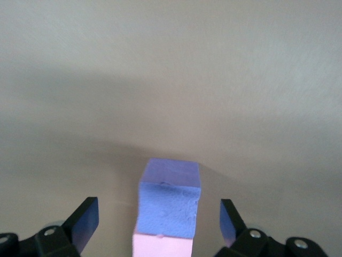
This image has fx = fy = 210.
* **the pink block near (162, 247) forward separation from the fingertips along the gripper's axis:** 3 cm.
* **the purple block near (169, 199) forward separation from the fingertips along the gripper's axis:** 2 cm.
